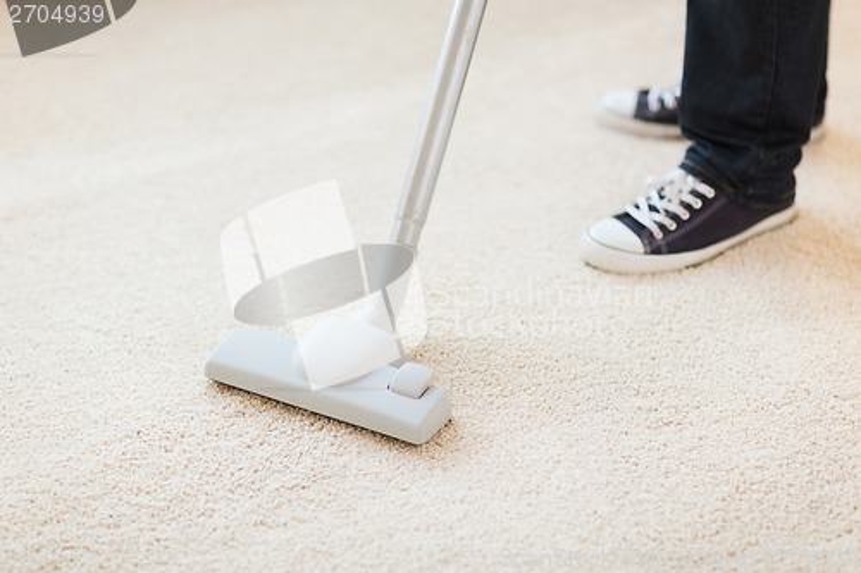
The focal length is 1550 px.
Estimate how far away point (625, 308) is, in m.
1.652
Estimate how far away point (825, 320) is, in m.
1.626
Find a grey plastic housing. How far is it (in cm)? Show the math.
Position in the image: (334, 401)
Edge pixels: (214, 353), (445, 424)
Size in the image = √((445 − 214)² + (424 − 353)²) = 242 px
Actual size ≈ 22.9 cm
Distance = focal length × actual size ÷ size in the image = 1550 × 22.9 ÷ 242 = 146.7 cm
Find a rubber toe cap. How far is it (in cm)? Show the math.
Position in the image: (615, 236)
Edge pixels: (591, 226), (643, 248)
Size in the image = √((643 − 591)² + (248 − 226)²) = 56 px
Actual size ≈ 6.2 cm
Distance = focal length × actual size ÷ size in the image = 1550 × 6.2 ÷ 56 = 171.6 cm
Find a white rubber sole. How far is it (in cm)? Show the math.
Position in the image: (672, 260)
Edge pixels: (588, 264), (794, 217)
Size in the image = √((794 − 588)² + (264 − 217)²) = 211 px
Actual size ≈ 23.4 cm
Distance = focal length × actual size ÷ size in the image = 1550 × 23.4 ÷ 211 = 171.9 cm
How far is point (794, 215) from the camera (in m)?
1.812
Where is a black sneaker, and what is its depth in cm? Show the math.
Position in the image: (655, 112)
Edge pixels: (598, 107), (823, 129)
Size in the image = √((823 − 598)² + (129 − 107)²) = 226 px
Actual size ≈ 29.3 cm
Distance = focal length × actual size ÷ size in the image = 1550 × 29.3 ÷ 226 = 201.0 cm
